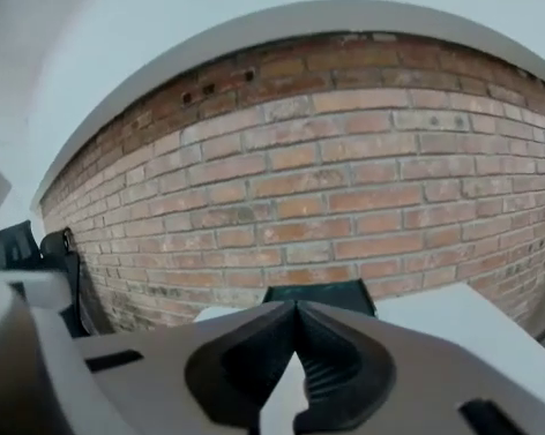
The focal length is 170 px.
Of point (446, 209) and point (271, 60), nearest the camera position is point (446, 209).
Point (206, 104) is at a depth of 42.5 centimetres.
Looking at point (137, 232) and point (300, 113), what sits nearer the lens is point (300, 113).
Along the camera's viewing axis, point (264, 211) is 43.2 centimetres out.
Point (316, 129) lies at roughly 36.8 centimetres from the camera.
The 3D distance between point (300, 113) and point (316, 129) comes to 5.6 centimetres.
